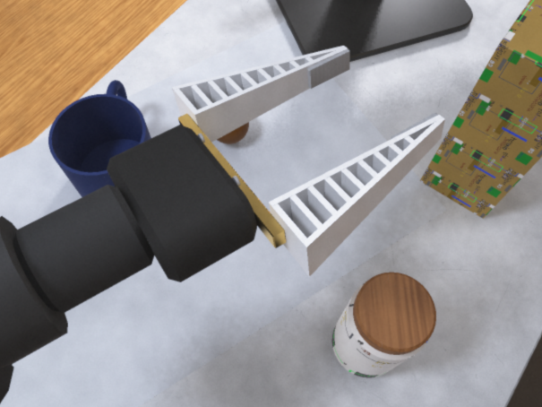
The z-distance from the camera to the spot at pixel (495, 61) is 37cm.
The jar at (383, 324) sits 35cm from the camera.
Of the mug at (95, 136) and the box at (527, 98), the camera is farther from the mug.
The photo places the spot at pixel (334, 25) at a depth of 62cm.
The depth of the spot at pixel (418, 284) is 36cm.
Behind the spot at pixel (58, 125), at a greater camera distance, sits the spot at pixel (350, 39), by 13cm.
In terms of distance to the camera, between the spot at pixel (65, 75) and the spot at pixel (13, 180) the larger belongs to the spot at pixel (65, 75).
